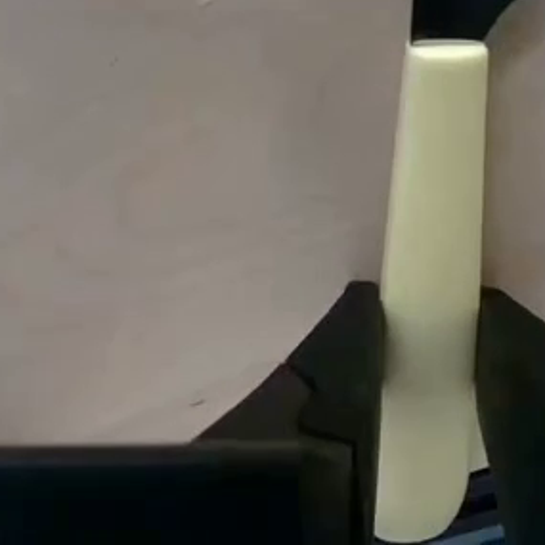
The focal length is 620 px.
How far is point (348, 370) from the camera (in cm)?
7.2
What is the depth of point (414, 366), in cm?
9.4
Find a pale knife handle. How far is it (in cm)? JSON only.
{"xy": [431, 239], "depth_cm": 8.8}
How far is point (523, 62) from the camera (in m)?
0.082
